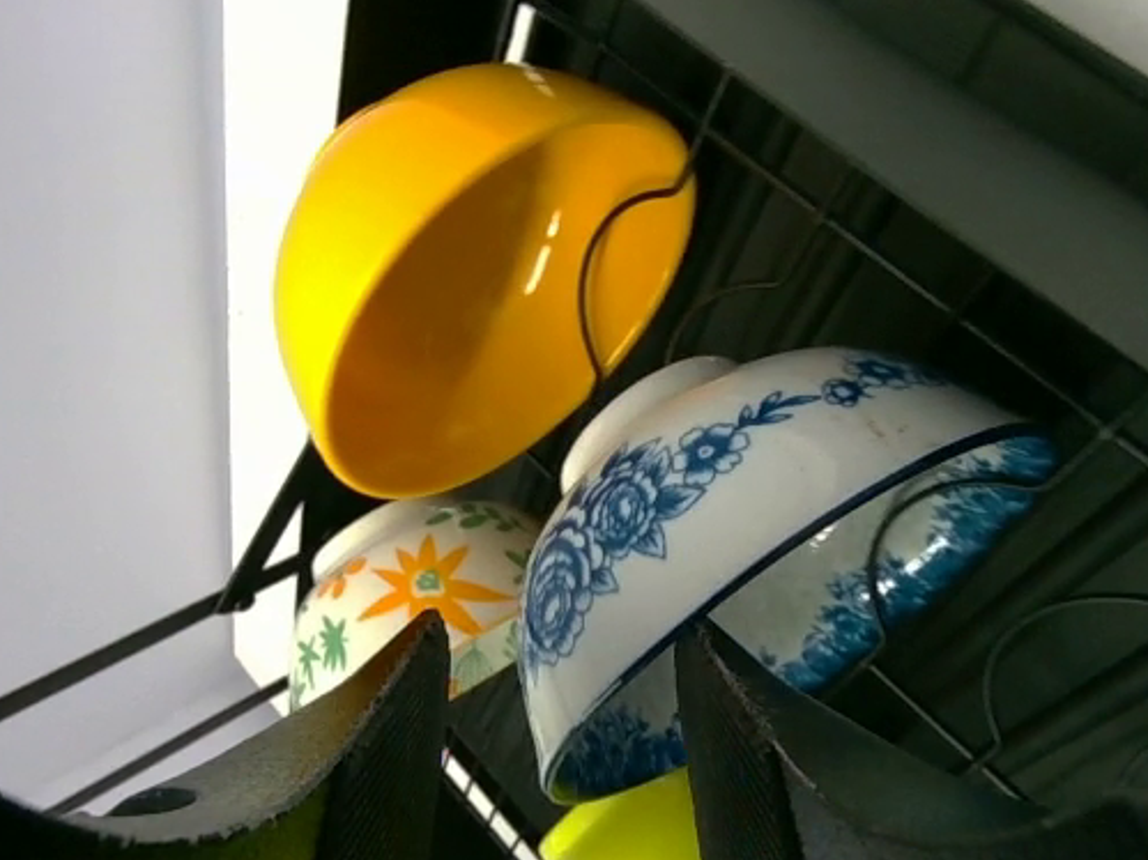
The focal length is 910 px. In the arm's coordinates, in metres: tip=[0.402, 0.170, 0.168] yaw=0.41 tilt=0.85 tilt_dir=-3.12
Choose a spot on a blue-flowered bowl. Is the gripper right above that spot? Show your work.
Blue-flowered bowl: at (739, 495)
Spot straight below the gripper: (576, 607)
Gap right in the image ≈ 0.016 m
Gap up in the image ≈ 0.022 m
Image right, in the arm's axes = (cos(yaw), sin(yaw)) = (cos(0.41), sin(0.41)) = (0.917, 0.399)
Image up, in the arm's axes = (-sin(yaw), cos(yaw)) = (-0.399, 0.917)
Move = gap right × image right + gap up × image up = 0.016 × (0.917, 0.399) + 0.022 × (-0.399, 0.917) = (0.006, 0.027) m
Goal = tip + move = (0.402, 0.170) + (0.006, 0.027) = (0.408, 0.197) m
Distance to move = √(0.006² + 0.027²) = 0.028 m
Lined up (within 0.02 m)? 0.028 ≥ 0.02, so no
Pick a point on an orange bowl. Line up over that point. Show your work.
Orange bowl: at (442, 286)
Spot straight below the gripper: (576, 607)
Gap right in the image ≈ -0.104 m
Gap up in the image ≈ 0.016 m
Image right, in the arm's axes = (cos(yaw), sin(yaw)) = (cos(0.41), sin(0.41)) = (0.917, 0.399)
Image up, in the arm's axes = (-sin(yaw), cos(yaw)) = (-0.399, 0.917)
Move = gap right × image right + gap up × image up = -0.104 × (0.917, 0.399) + 0.016 × (-0.399, 0.917) = (-0.102, -0.027) m
Goal = tip + move = (0.402, 0.170) + (-0.102, -0.027) = (0.300, 0.143) m
Distance to move = √((-0.102)² + (-0.027)²) = 0.106 m
Lined up to begin with (within 0.02 m)? 0.106 ≥ 0.02, so no
